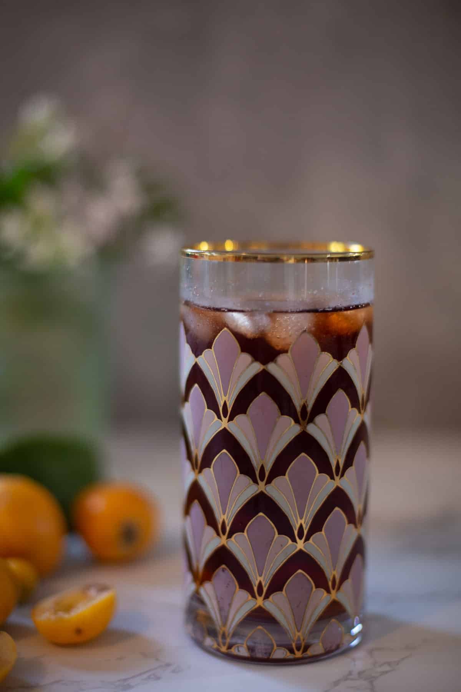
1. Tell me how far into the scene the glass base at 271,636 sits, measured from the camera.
0.386 metres
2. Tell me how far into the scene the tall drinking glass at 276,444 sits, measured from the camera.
0.374 metres
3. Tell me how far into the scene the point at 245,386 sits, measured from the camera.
0.374 metres
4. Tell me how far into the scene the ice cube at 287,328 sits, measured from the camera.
0.370 metres
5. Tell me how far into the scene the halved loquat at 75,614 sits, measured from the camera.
0.400 metres
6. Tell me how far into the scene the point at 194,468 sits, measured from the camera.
0.398 metres
